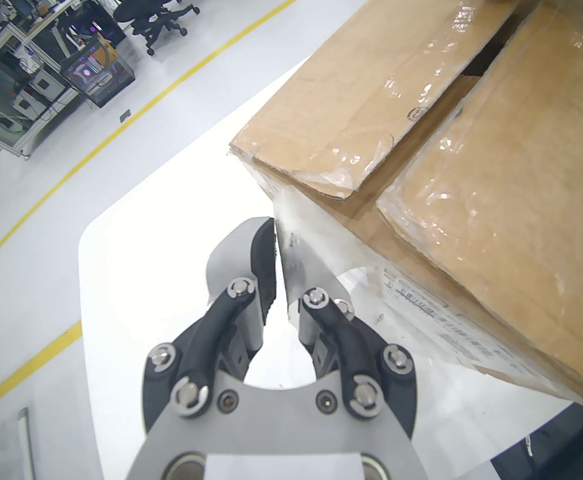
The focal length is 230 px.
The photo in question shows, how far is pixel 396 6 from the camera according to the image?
6.79 inches

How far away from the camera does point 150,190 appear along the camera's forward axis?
0.439m

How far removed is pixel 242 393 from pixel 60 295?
1.891 meters

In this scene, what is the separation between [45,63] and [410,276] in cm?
343.9

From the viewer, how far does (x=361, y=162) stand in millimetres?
116

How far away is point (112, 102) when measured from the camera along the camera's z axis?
1.972 meters

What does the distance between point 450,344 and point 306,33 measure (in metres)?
1.939

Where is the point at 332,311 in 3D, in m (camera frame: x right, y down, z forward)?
(0.015, 0.026, 0.085)

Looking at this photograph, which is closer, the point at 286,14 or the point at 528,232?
the point at 528,232

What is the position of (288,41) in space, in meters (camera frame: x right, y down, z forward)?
(-0.017, -1.329, 1.487)

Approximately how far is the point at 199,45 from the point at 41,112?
185.7 cm

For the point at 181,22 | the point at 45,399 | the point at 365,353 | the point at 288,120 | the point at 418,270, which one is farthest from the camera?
the point at 181,22

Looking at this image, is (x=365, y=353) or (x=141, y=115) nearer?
(x=365, y=353)

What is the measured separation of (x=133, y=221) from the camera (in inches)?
16.73

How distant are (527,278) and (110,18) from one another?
413.7 centimetres

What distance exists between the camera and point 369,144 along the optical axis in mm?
120

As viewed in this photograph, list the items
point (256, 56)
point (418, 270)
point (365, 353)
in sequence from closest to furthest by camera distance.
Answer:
point (365, 353) → point (418, 270) → point (256, 56)

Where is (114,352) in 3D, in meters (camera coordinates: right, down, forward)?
(-0.275, 0.176, 0.335)

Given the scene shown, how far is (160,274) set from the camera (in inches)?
14.23

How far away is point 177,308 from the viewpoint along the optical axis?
33.0 cm

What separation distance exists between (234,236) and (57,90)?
3.380 metres

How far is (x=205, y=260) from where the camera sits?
34.4 centimetres

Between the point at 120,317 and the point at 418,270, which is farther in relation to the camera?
the point at 120,317
